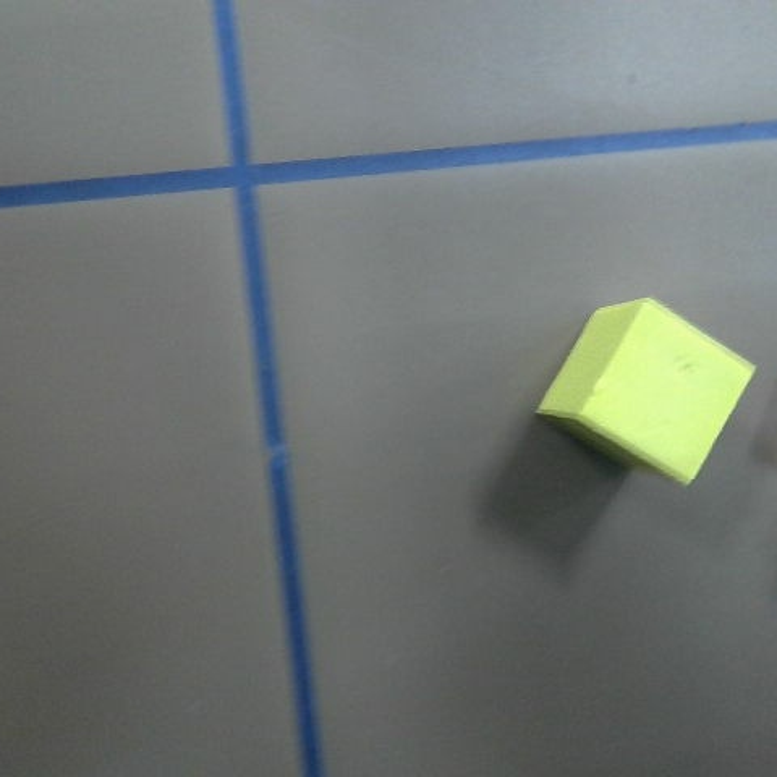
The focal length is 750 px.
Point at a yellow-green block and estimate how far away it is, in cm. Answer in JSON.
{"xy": [646, 387], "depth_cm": 33.2}
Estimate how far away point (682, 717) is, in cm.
39.6
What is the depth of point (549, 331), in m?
0.38
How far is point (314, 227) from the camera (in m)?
0.36
